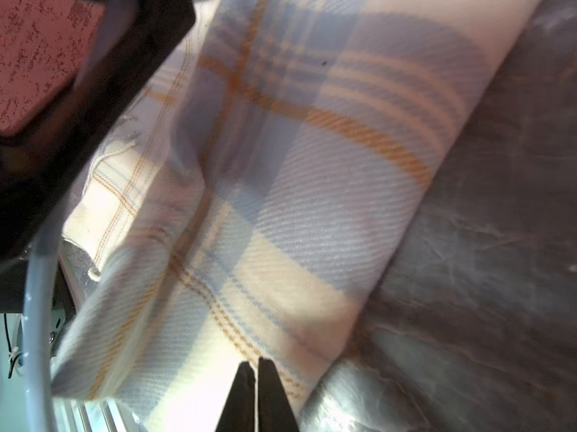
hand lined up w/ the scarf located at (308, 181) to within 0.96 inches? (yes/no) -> No.
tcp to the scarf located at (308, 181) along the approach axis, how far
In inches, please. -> 1.9 inches.
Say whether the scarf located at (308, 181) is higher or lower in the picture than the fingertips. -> Higher.
